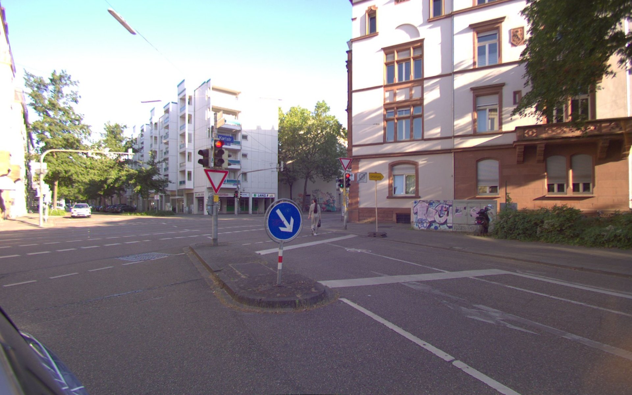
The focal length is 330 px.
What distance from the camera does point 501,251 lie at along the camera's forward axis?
34.6 feet

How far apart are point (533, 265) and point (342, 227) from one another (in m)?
13.0

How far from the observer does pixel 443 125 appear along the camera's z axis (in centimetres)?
2157

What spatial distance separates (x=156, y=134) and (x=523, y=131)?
63.6 meters

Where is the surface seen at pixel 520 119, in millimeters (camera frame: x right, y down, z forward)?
(12415, -4435, 19450)

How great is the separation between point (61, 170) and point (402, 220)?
47.9 metres

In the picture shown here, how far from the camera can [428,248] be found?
11839mm

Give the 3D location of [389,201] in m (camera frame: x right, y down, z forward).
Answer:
(5.52, 0.33, 23.18)

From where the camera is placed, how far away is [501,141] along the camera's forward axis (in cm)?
1986

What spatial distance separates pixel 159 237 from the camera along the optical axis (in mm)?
13520

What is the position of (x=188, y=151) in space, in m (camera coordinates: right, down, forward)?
(-18.22, -6.40, 48.71)

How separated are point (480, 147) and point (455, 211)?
573 cm

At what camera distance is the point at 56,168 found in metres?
46.1

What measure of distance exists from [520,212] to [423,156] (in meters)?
9.26

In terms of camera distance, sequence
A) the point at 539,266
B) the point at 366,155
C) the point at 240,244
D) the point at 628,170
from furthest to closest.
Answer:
the point at 366,155
the point at 628,170
the point at 240,244
the point at 539,266

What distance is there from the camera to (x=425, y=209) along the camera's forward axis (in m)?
17.8

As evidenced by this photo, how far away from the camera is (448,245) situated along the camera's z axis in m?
12.3

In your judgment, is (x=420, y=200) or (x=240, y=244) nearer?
(x=240, y=244)

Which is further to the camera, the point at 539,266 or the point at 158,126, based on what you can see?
the point at 158,126

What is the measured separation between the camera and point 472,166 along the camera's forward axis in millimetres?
20579

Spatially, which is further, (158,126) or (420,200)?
(158,126)

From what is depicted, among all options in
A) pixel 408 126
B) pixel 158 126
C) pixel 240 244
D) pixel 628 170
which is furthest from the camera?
pixel 158 126

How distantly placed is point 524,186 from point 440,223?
624 centimetres
